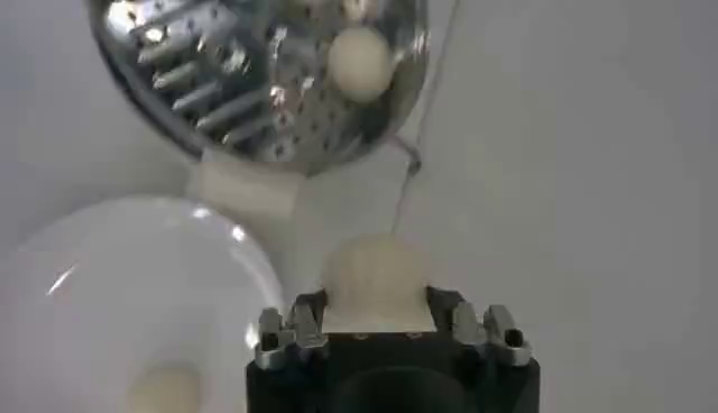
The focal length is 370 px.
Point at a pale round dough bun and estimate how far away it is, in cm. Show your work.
Pixel: (360, 63)
Endpoints: (336, 38), (386, 88)
Apparent span = √((386 − 336)² + (88 − 38)²) = 71 px
Physical span ≈ 7.4 cm
Depth = focal length × physical span / apparent span = 370 × 7.4 / 71 = 38.6 cm
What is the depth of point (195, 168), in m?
0.46
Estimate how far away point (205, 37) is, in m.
0.34
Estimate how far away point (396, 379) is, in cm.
10.8
